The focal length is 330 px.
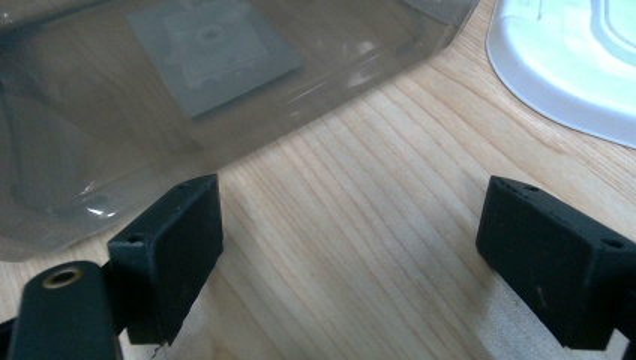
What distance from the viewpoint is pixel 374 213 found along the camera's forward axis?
0.106 metres

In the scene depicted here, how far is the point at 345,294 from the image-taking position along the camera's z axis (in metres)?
0.094

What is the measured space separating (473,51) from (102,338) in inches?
6.18

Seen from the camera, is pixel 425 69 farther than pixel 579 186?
Yes

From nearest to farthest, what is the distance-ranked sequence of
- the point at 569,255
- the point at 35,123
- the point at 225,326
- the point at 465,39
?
the point at 569,255, the point at 225,326, the point at 35,123, the point at 465,39

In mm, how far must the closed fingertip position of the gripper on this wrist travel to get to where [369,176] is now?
12

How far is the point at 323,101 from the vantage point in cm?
12.8

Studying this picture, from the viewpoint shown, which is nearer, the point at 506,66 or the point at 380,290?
the point at 380,290

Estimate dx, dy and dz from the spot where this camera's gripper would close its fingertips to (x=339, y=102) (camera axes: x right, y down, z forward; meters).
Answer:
(0.000, -0.037, 0.015)

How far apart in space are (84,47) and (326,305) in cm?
15.0

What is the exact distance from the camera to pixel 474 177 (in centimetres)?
11.2

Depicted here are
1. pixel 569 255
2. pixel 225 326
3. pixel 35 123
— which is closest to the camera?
pixel 569 255

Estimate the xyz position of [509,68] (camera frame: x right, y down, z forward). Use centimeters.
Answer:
(7.6, -4.4, 12.8)

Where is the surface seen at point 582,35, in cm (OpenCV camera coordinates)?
(11.1, -6.0, 13.5)

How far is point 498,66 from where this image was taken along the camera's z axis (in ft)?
0.441

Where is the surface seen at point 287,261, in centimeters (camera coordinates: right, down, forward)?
(-0.9, 2.5, 9.9)

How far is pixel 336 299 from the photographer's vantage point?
0.308 feet

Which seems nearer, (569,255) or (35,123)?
(569,255)

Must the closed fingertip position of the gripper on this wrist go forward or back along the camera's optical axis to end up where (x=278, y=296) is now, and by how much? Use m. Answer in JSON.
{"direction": "back", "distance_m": 0.018}

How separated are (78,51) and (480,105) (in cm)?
17.1

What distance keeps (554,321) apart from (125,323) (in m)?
0.086

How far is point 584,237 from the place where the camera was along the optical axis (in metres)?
0.060

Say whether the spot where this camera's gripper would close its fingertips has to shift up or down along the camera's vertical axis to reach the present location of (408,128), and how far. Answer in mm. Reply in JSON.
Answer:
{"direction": "up", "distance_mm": 26}

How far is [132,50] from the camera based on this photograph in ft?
0.465

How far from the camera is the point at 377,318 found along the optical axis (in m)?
0.091

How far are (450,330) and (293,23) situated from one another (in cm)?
13.8

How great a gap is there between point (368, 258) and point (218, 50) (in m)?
0.109
